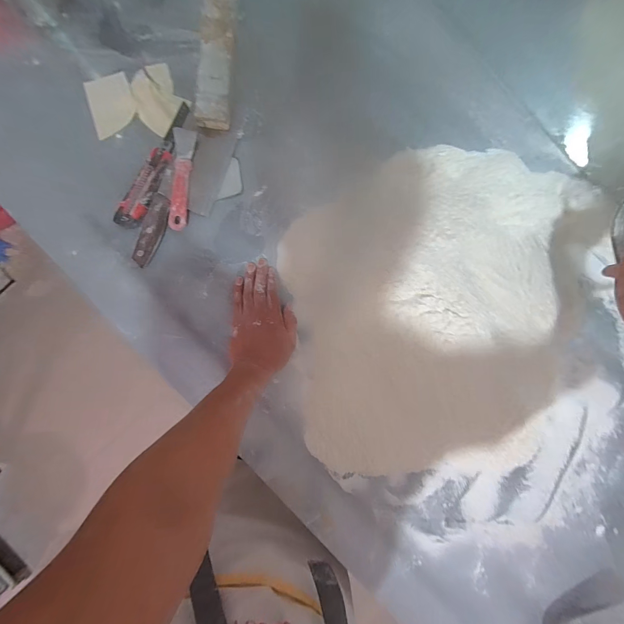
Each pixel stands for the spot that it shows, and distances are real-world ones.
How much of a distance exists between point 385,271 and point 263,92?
1.256 feet

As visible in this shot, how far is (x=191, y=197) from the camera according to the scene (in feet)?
1.705

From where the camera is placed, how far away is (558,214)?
54.1cm

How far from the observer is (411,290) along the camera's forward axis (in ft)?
1.577

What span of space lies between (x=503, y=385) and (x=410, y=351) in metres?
0.174

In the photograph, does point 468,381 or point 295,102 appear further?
point 295,102

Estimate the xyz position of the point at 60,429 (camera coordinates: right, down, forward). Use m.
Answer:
(-1.145, 0.536, 1.396)

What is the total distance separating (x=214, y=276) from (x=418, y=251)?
1.126 ft

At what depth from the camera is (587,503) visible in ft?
1.896

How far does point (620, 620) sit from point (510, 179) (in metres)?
0.832

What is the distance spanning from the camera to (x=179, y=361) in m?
0.528

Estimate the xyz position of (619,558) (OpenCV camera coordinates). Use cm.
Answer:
(58.0, 46.6, 57.8)

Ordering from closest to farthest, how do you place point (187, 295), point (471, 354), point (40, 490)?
point (471, 354)
point (187, 295)
point (40, 490)

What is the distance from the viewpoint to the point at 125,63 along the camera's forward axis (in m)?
0.528

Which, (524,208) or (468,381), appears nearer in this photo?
(468,381)

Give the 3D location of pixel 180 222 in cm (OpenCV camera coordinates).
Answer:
(-22.2, -15.0, 51.6)

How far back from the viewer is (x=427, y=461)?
0.543 metres

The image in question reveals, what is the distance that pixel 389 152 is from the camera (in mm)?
552

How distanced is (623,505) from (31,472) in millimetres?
2011

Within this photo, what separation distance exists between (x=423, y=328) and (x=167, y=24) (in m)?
0.687

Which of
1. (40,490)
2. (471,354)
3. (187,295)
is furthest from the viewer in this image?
(40,490)

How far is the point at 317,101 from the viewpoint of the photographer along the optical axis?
557 mm

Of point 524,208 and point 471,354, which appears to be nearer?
point 471,354
